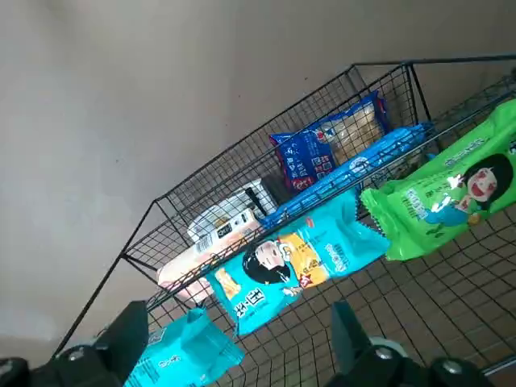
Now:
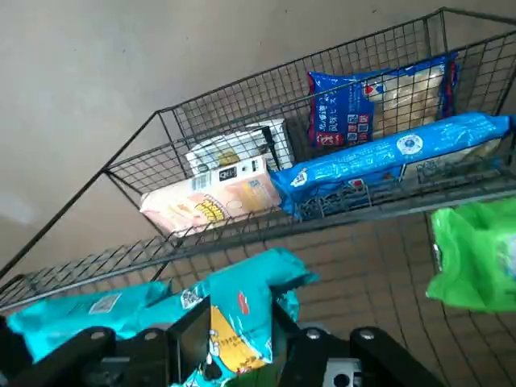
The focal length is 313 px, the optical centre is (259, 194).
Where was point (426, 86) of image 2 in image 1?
[366, 121]
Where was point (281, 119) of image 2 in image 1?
[259, 179]
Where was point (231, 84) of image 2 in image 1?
[210, 162]
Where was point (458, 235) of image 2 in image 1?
[382, 204]
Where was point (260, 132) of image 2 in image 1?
[244, 193]
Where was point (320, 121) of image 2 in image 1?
[291, 171]
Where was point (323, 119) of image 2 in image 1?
[293, 169]
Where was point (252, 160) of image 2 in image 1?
[241, 214]
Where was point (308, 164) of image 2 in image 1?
[287, 204]
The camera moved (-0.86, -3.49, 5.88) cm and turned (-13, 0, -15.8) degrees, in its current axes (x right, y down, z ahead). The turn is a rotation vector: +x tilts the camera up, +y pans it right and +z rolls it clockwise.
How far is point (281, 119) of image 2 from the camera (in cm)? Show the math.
In image 1: (259, 179)
Lens distortion: small
With the camera's turn undone = (259, 179) rotated by (13, 0, 15.8) degrees = (273, 107)
Parallax in y = 107 - 119 = -12 px
Pixels from centre = 107 - 194 = -87 px
Depth = (focal length · move down - pixels from centre · move ahead) / parallax = (313 · (-3.49) - (-87) · 5.88) / (-12) = (-1092.37 - (-511.56)) / (-12) = -580.81 / (-12) = 48.4 cm
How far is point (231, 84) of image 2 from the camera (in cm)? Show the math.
In image 1: (210, 162)
Lens distortion: small
With the camera's turn undone = (210, 162) rotated by (13, 0, 15.8) degrees = (229, 75)
Parallax in y = 75 - 84 = -9 px, too small to triangulate
Depth ≈ 45.4 cm
